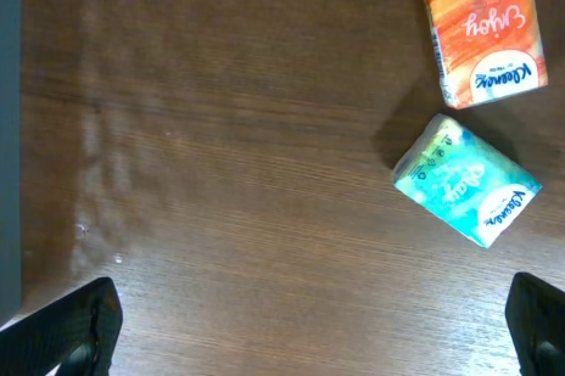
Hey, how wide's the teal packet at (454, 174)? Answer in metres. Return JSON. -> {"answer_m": 0.052}
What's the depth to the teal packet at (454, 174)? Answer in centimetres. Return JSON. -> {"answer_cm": 23.5}
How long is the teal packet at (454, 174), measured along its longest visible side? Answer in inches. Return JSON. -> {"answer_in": 3.0}
